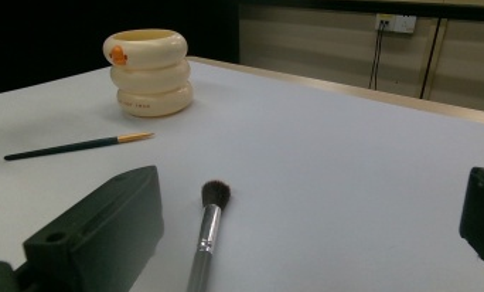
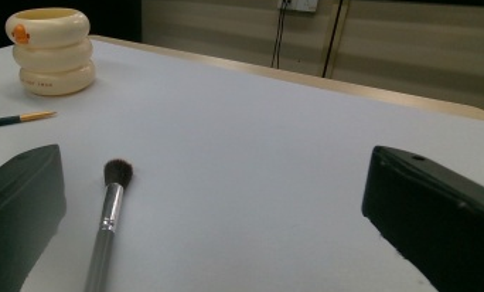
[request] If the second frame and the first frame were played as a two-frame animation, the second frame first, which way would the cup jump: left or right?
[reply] right
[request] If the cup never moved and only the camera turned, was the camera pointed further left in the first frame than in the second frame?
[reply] yes
